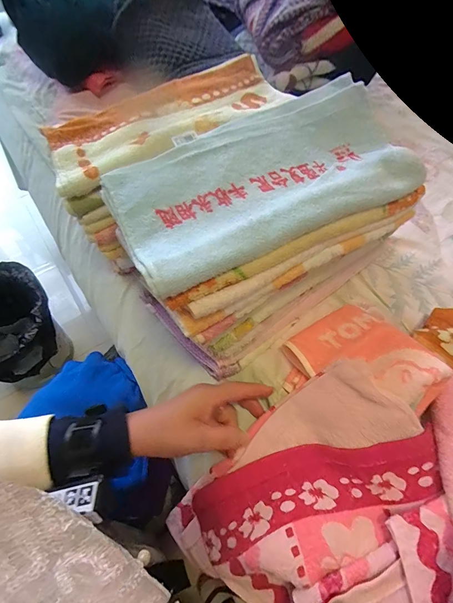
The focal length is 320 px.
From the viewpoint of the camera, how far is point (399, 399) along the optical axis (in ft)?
1.05

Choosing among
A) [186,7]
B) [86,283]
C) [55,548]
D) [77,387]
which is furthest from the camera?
[186,7]

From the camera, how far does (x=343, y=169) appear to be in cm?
35.4

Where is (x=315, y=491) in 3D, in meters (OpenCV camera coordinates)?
(0.092, 0.197, 0.328)

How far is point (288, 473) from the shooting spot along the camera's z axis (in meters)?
0.34

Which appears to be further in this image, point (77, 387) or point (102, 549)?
point (77, 387)

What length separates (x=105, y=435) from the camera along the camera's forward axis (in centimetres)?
31.0

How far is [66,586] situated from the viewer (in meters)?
0.20

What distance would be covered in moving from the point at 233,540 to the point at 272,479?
7.1cm

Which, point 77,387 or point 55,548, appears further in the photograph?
point 77,387

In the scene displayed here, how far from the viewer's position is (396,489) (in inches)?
12.68

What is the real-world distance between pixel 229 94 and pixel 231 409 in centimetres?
44.2

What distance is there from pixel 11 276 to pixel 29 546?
732 mm

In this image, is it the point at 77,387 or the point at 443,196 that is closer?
the point at 77,387

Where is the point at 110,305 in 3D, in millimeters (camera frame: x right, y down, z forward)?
(-179, 6, 490)

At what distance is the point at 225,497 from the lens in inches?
13.85

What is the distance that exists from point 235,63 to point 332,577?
65.1 centimetres

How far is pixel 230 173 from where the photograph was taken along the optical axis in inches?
13.42

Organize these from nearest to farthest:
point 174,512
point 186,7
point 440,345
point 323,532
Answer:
point 323,532 → point 440,345 → point 174,512 → point 186,7

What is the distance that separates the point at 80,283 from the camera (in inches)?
21.31

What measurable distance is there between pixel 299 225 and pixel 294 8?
499 millimetres

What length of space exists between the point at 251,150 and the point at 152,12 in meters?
0.45

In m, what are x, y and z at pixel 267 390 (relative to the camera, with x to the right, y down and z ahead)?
(0.048, 0.104, 0.371)
